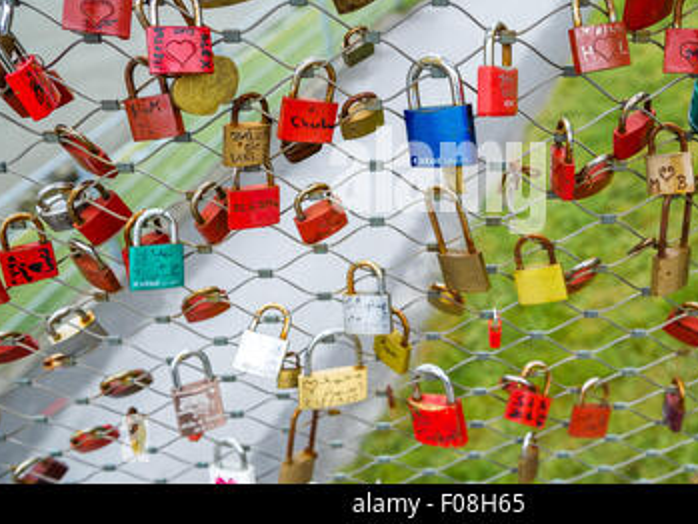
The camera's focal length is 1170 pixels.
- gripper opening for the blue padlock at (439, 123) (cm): 4.4
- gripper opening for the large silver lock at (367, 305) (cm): 3.1
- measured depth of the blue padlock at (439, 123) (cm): 76.2
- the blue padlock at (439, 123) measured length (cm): 7.3
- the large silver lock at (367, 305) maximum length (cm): 5.2
